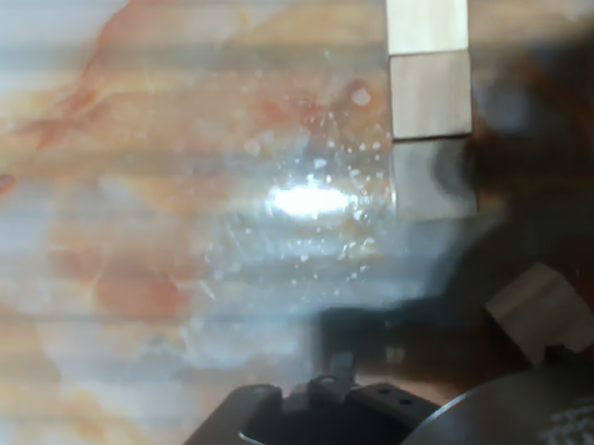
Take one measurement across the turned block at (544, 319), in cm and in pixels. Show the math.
Physical span: about 3.0 cm
Opposite edges: (515, 344), (576, 292)
Apparent span = sqrt((576 - 515)^2 + (344 - 292)^2) = 80 px
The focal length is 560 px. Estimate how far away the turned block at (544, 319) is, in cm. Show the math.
Depth = focal length * physical span / apparent span = 560 * 3.0 / 80 = 21.0 cm
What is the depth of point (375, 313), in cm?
24.5
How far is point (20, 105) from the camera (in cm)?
24.5
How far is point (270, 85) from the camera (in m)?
0.240
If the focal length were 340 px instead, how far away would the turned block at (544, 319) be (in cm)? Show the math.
Depth = focal length * physical span / apparent span = 340 * 3.0 / 80 = 12.8 cm
